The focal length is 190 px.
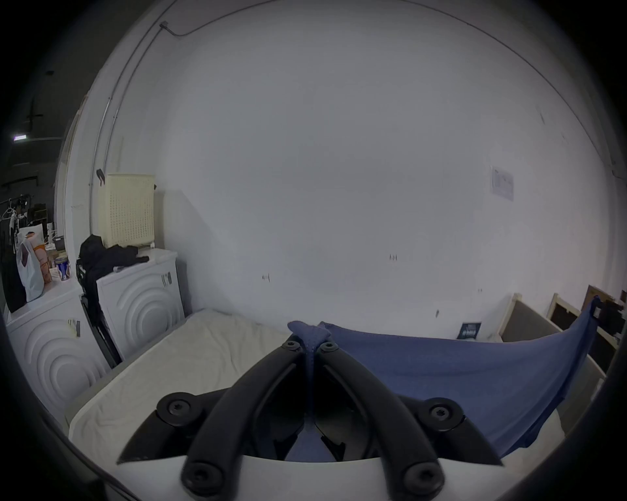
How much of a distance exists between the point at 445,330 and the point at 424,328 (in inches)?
6.53

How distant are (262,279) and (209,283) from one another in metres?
0.41

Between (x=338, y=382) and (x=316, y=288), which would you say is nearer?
(x=338, y=382)

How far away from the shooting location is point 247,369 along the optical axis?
63.5cm

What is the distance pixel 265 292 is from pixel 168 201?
97.1cm

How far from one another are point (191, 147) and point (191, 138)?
71 millimetres

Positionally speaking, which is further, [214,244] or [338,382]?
[214,244]

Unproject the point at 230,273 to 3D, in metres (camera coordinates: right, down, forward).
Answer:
(-0.499, 0.134, 1.041)

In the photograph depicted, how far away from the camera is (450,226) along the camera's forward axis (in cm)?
77.4

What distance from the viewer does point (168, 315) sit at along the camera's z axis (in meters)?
0.89

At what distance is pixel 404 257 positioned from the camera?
0.85 m

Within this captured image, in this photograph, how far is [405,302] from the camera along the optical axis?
0.89 meters

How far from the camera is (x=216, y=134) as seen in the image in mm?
877

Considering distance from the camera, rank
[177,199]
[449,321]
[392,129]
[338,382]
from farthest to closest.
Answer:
1. [177,199]
2. [449,321]
3. [392,129]
4. [338,382]

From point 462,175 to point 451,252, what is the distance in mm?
412

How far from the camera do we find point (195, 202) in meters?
0.99

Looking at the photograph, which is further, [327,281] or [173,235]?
[173,235]

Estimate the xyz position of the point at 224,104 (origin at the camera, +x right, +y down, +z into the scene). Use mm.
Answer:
(-548, -909, 824)

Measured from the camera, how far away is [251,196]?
0.92 metres

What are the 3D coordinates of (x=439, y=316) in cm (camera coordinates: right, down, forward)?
(71.8, 37.3, 86.9)

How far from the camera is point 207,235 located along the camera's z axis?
1.02 metres

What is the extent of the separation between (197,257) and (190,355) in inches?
25.70

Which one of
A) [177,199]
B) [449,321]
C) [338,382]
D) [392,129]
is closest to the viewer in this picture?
[338,382]
